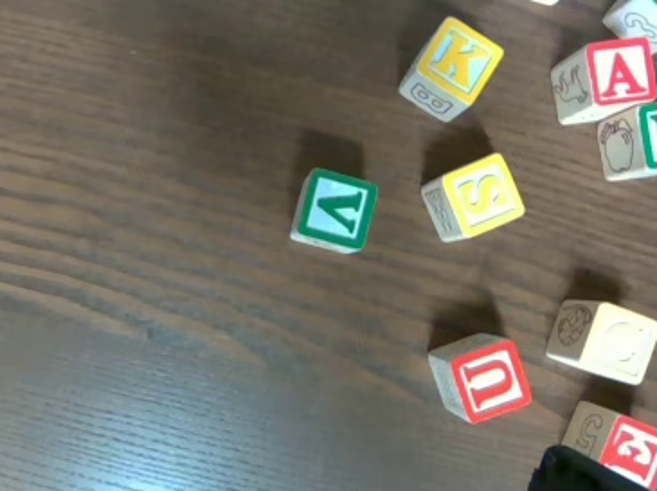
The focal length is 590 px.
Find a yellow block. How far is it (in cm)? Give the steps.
Location: (459, 60)
Opposite edges: (431, 43), (488, 78)
Apparent span = sqrt((488 - 431)^2 + (78 - 43)^2) = 67 px
True span ≈ 3.0 cm
Depth = focal length * true span / apparent span = 590 * 3.0 / 67 = 26.4 cm
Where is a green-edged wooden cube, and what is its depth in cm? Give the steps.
Location: (339, 198)
Opposite edges: (325, 248), (344, 175)
Apparent span = sqrt((344 - 325)^2 + (248 - 175)^2) = 75 px
True span ≈ 3.3 cm
Depth = focal length * true span / apparent span = 590 * 3.3 / 75 = 26.0 cm
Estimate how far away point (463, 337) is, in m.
0.29
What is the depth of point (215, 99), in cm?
28.8
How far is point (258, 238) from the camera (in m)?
0.29
